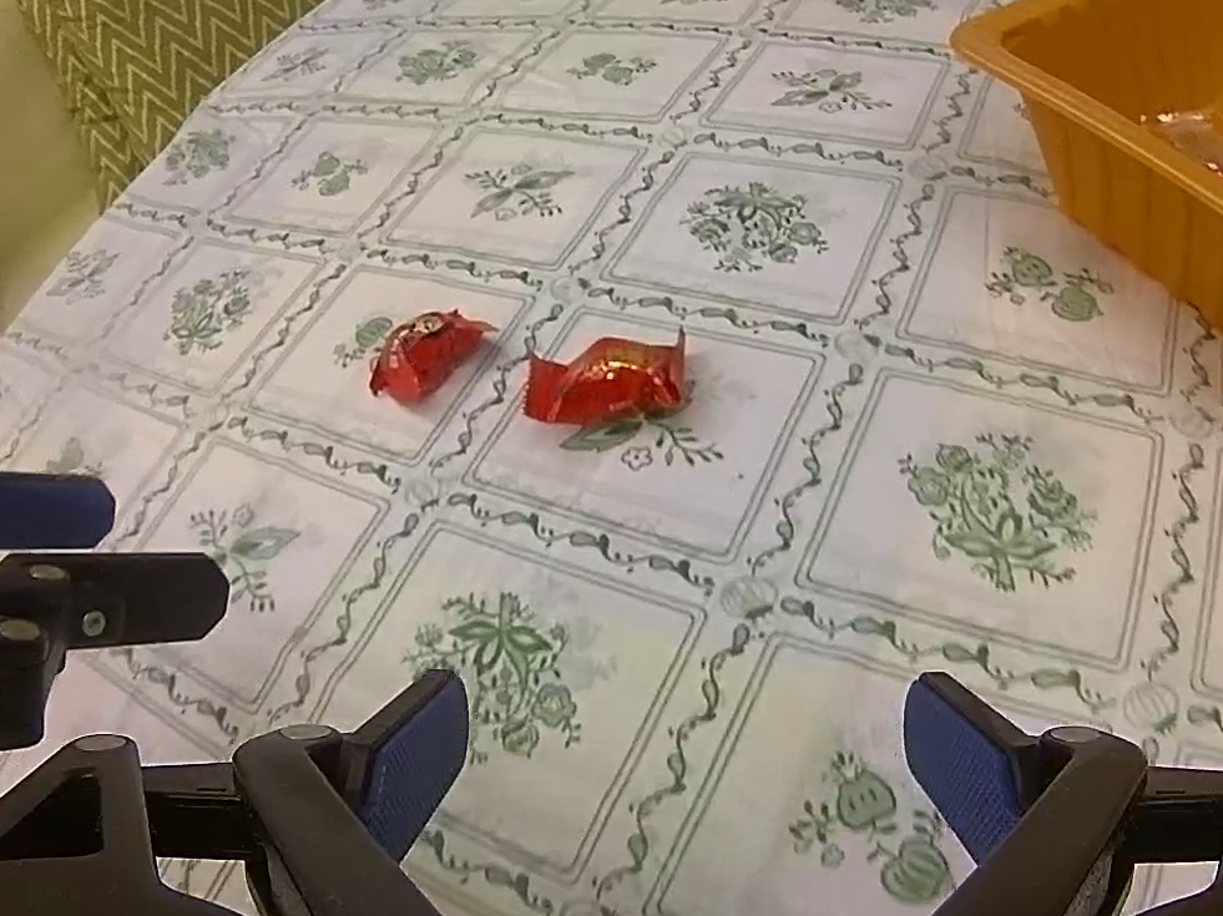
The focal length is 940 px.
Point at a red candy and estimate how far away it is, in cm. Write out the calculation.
Pixel: (621, 375)
Endpoints: (526, 385), (685, 375)
Span in the image = √((685 - 526)² + (385 - 375)²) = 159 px
Physical span ≈ 4.5 cm
Depth = focal length · physical span / span in the image = 940 · 4.5 / 159 = 26.6 cm
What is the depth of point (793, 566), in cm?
22.8
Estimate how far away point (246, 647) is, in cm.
23.9
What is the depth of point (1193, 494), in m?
0.22
